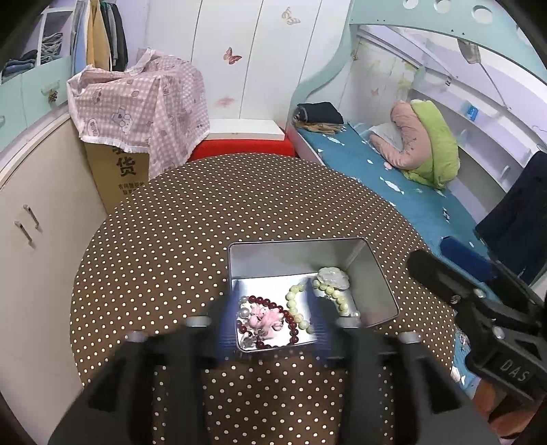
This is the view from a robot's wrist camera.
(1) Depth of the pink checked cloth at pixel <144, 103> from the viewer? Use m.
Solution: Roughly 0.585 m
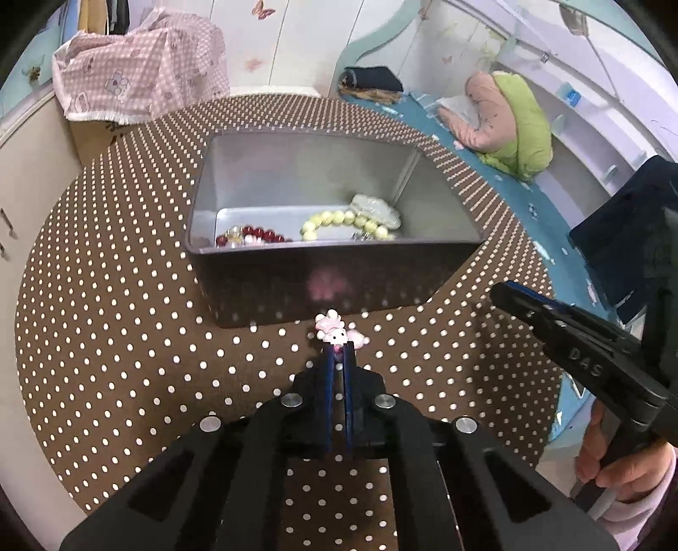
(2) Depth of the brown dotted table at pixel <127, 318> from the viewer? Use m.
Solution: Roughly 0.123 m
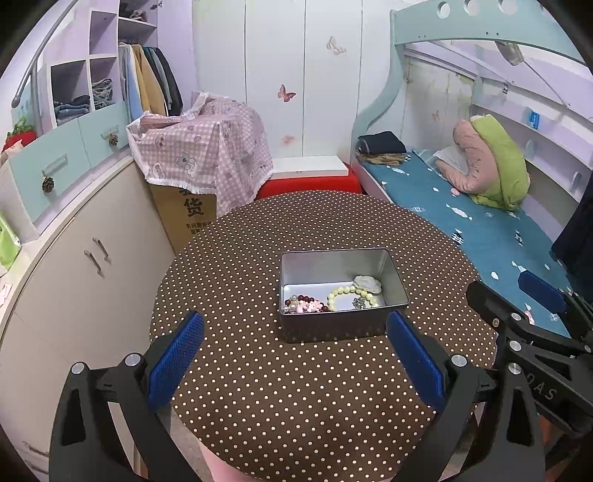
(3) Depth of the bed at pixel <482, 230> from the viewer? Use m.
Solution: Roughly 0.919 m
